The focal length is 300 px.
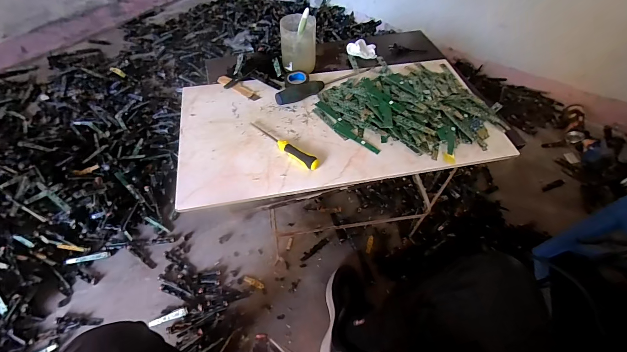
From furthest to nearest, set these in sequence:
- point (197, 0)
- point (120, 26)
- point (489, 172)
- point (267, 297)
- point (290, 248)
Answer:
point (197, 0), point (120, 26), point (489, 172), point (290, 248), point (267, 297)

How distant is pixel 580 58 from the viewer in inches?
36.29

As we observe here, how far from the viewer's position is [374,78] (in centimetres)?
63.4

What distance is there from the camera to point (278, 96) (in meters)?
0.563

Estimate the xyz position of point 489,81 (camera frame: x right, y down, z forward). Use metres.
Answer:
(0.685, -0.369, 1.183)

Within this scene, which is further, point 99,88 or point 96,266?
point 99,88

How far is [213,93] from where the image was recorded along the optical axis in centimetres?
59.5

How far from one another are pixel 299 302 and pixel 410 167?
49.1 cm

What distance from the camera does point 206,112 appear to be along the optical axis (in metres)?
0.567

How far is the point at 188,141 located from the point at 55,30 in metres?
1.217

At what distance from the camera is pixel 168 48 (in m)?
1.325

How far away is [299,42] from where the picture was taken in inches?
23.70

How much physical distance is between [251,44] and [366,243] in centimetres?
102.2

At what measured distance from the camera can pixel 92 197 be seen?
2.674ft

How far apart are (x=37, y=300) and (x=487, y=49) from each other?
62.39 inches

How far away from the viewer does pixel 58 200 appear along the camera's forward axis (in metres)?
0.771

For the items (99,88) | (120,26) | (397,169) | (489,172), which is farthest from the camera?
(120,26)

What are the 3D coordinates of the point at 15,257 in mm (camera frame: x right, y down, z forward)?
(-725, 199, 738)

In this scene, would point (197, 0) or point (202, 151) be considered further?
point (197, 0)

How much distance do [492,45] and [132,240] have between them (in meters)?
1.376

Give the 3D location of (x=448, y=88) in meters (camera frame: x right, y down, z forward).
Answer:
(0.267, -0.174, 0.599)

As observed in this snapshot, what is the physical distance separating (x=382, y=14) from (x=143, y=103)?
104.3 centimetres

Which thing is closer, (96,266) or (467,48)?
(96,266)
